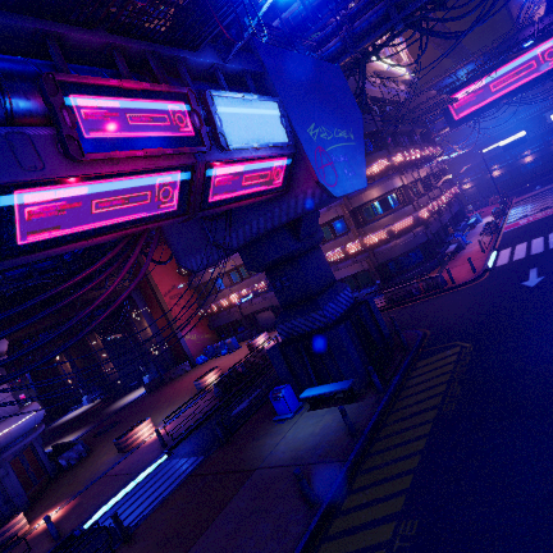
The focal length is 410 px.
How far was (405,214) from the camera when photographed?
30.4 metres

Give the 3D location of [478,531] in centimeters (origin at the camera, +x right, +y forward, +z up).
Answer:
(399, 789, -501)

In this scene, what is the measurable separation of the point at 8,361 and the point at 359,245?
86.0 ft

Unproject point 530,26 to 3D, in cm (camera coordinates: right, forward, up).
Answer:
(2470, 3683, 2433)

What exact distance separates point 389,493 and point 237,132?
10369mm

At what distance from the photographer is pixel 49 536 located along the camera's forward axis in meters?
18.1

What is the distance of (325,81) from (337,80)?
146 cm

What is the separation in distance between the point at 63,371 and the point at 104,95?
52.3m

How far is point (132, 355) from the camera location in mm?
45551

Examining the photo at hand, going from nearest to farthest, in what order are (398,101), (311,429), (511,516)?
1. (511,516)
2. (311,429)
3. (398,101)

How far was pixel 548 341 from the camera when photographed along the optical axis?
1314cm

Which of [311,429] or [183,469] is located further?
[183,469]

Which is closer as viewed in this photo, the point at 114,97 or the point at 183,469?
the point at 114,97

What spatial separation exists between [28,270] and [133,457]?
11.1 metres

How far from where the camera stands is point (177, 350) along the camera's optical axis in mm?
41401

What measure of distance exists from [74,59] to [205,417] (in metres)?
18.8

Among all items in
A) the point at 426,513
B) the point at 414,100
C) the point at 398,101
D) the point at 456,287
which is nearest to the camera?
the point at 426,513

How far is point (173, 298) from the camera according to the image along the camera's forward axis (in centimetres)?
4156

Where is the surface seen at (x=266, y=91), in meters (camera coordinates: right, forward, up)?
(-0.29, 14.37, 6.57)

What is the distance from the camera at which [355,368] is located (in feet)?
53.7

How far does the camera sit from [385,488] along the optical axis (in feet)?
34.4

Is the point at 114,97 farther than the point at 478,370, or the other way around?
the point at 478,370

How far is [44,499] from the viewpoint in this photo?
23424 millimetres
